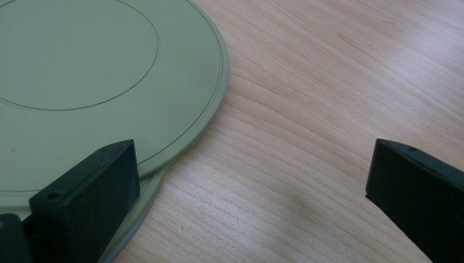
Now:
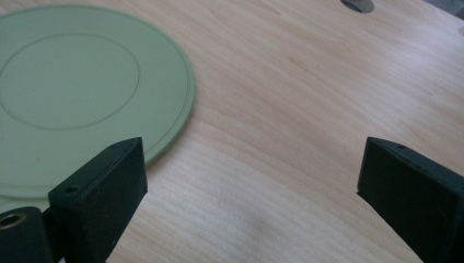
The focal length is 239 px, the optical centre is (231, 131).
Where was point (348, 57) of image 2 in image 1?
[401, 38]
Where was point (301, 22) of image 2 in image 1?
out of view
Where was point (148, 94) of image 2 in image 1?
[185, 63]
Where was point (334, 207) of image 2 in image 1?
hidden
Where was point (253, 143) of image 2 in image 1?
[312, 127]
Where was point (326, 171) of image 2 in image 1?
hidden
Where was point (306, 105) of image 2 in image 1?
[366, 87]
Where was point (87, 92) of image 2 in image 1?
[110, 55]
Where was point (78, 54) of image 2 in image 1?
[97, 11]
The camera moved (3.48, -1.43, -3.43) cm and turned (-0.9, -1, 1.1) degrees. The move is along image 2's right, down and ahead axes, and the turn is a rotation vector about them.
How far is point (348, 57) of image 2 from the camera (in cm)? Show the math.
In image 1: (401, 38)
Lens distortion: small
Corrected for the turn = (401, 38) rotated by (0.9, 1, -1.1) degrees = (407, 29)
Parallax in x = 407 - 348 = 59 px
Pixels from centre = 407 - 231 = 176 px
Depth = (focal length × move right - pixels from centre × move ahead) / parallax = (239 × 3.48 - 176 × (-3.43)) / 59 = (831.72 - (-603.68)) / 59 = 1435.4 / 59 = 24.3 cm
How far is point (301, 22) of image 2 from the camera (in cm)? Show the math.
In image 1: out of view, so can't triangulate
Depth by eye ≈ 25.6 cm
